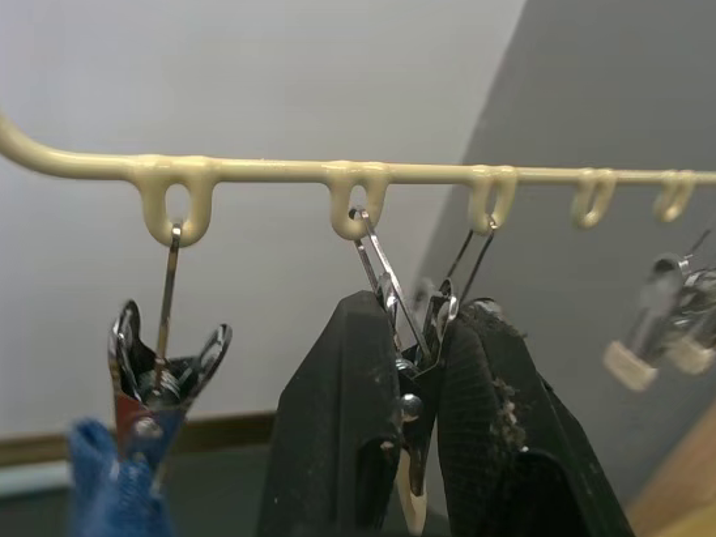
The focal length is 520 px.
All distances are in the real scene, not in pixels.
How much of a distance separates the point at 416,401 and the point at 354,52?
599 mm

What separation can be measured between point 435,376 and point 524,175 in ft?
0.21

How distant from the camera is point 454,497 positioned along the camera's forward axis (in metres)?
0.07

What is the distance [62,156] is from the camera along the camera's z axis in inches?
3.63

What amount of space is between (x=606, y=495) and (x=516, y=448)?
1.2 centimetres

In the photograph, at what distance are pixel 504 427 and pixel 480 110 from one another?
77.2cm

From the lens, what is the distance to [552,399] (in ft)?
0.24

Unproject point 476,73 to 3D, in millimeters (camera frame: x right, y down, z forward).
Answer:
(165, -275, 737)

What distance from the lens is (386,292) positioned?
0.330 ft

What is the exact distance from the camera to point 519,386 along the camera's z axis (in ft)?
0.24

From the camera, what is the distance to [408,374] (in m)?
0.09

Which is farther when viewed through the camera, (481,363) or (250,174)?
(250,174)

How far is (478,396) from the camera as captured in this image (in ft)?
0.24

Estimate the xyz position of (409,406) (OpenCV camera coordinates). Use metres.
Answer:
(0.008, 0.023, 0.087)

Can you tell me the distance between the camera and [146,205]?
9.5 cm

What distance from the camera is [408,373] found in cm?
8.9

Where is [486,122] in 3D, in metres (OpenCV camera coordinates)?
(0.190, -0.218, 0.779)

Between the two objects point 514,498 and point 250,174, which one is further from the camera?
point 250,174
